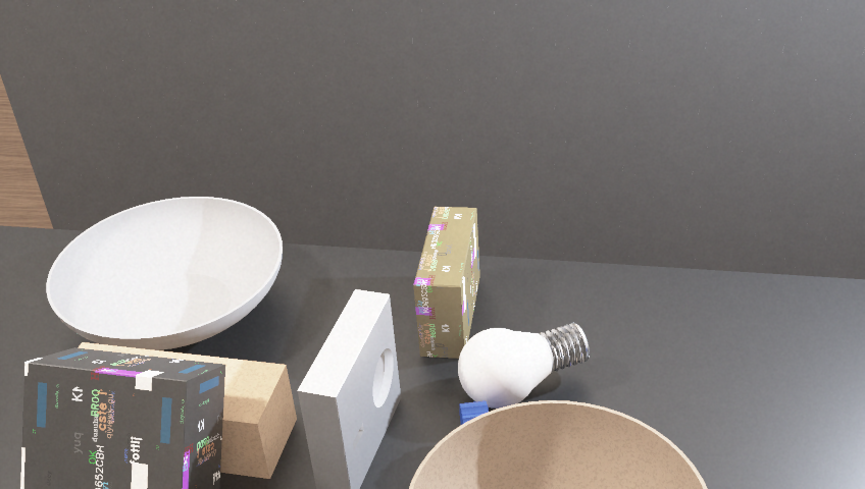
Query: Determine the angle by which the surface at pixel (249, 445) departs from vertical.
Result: about 0 deg
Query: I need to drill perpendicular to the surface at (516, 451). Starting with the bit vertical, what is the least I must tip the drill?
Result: about 63 deg
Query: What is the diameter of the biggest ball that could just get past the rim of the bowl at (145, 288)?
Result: about 155 mm
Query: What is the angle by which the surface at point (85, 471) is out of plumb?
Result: about 33 deg
